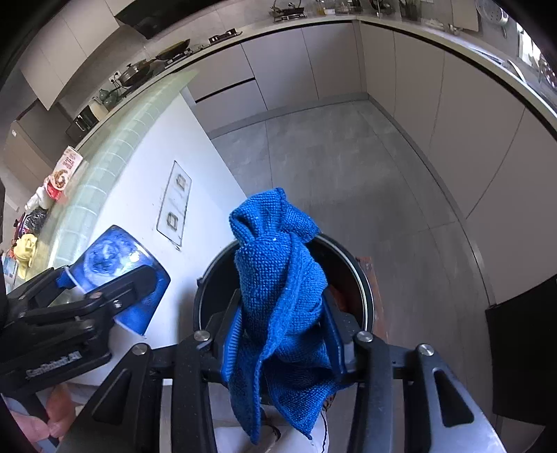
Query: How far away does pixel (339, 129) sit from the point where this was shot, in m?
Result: about 1.360 metres
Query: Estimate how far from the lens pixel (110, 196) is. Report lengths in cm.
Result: about 24.1 centimetres
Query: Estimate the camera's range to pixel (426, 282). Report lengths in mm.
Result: about 787 millimetres
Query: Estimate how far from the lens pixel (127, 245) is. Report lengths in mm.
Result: about 121 millimetres
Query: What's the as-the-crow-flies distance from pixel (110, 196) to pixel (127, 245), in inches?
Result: about 8.0 inches
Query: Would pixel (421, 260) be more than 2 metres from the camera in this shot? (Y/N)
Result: N
